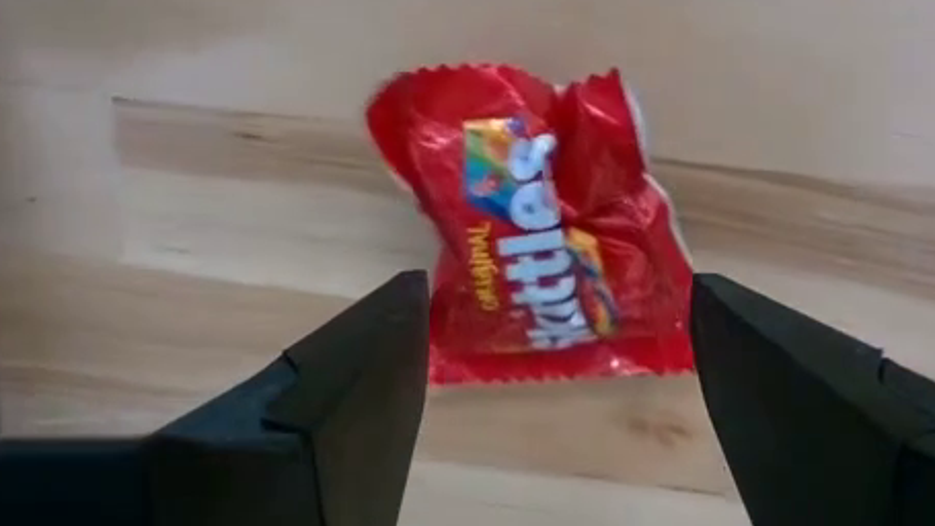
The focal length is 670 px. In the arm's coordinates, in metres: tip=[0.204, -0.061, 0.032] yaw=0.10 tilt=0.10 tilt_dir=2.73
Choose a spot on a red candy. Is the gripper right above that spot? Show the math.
Red candy: at (562, 282)
Going straight down, the gripper lands at: (563, 255)
Gap right in the image ≈ -0.001 m
Gap up in the image ≈ -0.006 m
Image right, in the arm's axes = (cos(yaw), sin(yaw)) = (cos(0.10), sin(0.10)) = (0.995, 0.100)
Image up, in the arm's axes = (-sin(yaw), cos(yaw)) = (-0.100, 0.995)
Move = gap right × image right + gap up × image up = -0.001 × (0.995, 0.100) + (-0.006) × (-0.100, 0.995) = (0.000, -0.006) m
New position = tip + move = (0.204, -0.061) + (0.000, -0.006) = (0.204, -0.067) m
Distance to move = √(0.000² + (-0.006)²) = 0.006 m
Lined up (within 0.02 m)? 0.006 < 0.02, so yes
